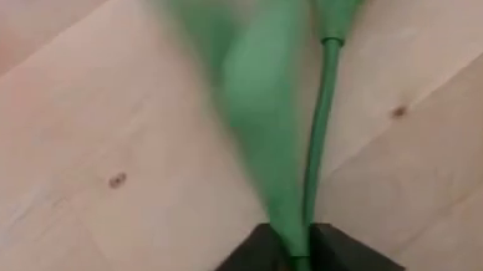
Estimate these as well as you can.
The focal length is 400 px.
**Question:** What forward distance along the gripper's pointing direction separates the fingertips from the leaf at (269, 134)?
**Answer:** 1.9 centimetres from the fingertips.

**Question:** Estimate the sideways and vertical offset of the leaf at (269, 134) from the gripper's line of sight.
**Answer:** 0.6 centimetres left and 2.6 centimetres up, roughly.

